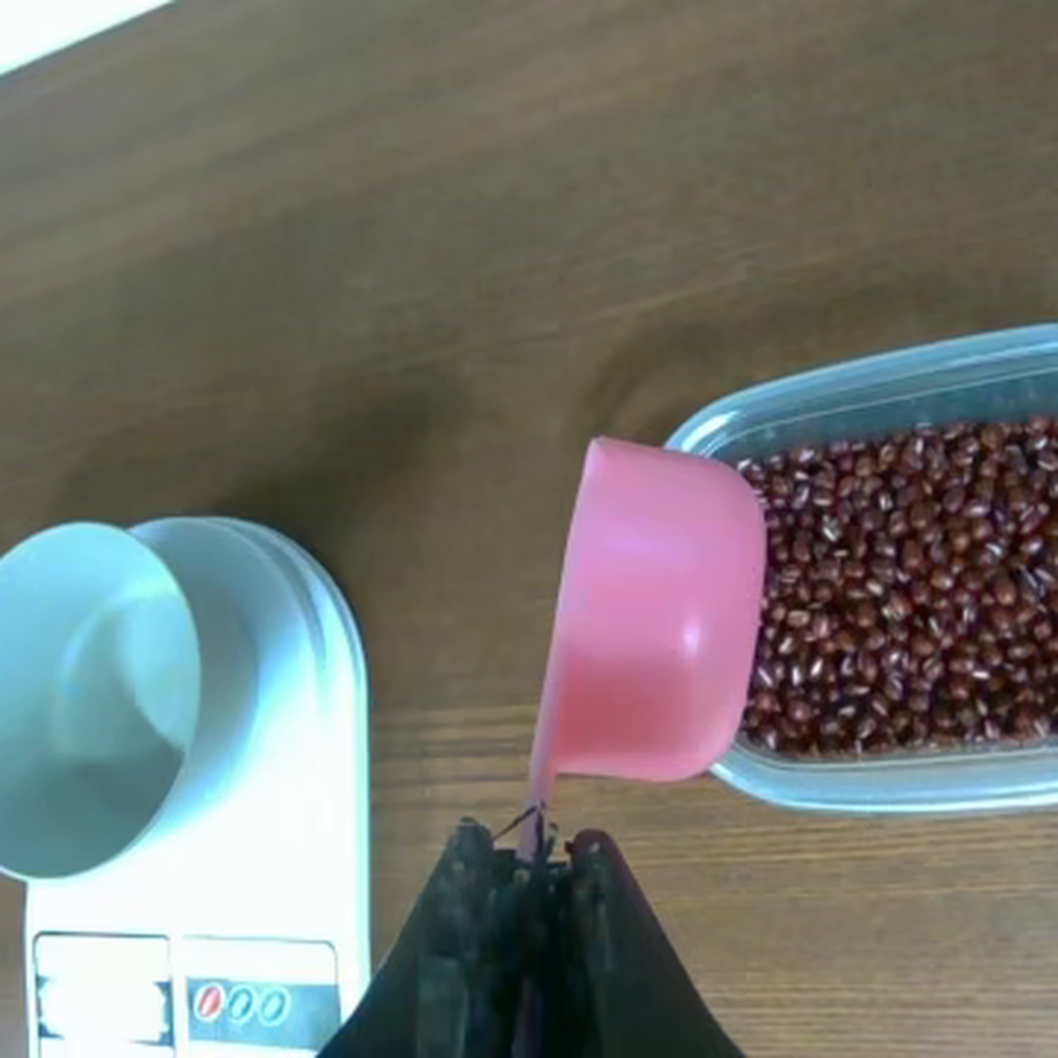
### How wide is the pink scoop where the fingers would close on it?
(A) 3 millimetres (B) 23 millimetres (C) 12 millimetres (D) 6 millimetres
(B)

### Need to know the nearer one: the pink scoop or the scale @ (201, 941).
(A) the scale (B) the pink scoop
(B)

### What would a ruler say the pink scoop is, lengthwise?
(A) 24 millimetres (B) 39 millimetres
(B)

